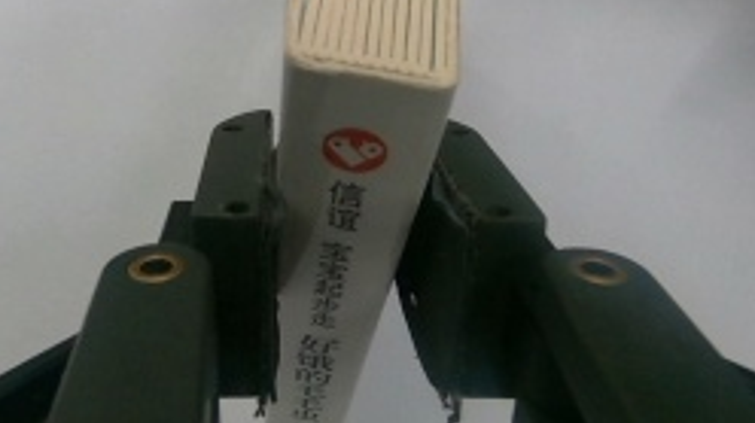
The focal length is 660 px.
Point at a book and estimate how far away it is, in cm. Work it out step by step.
Position in the image: (372, 19)
Endpoints: (282, 134), (437, 145)
Apparent size = √((437 − 282)² + (145 − 134)²) = 155 px
True size ≈ 1.6 cm
Depth = focal length × true size ÷ apparent size = 660 × 1.6 ÷ 155 = 6.8 cm
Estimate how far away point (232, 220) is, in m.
0.078
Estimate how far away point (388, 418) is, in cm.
16.6
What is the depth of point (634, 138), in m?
0.233
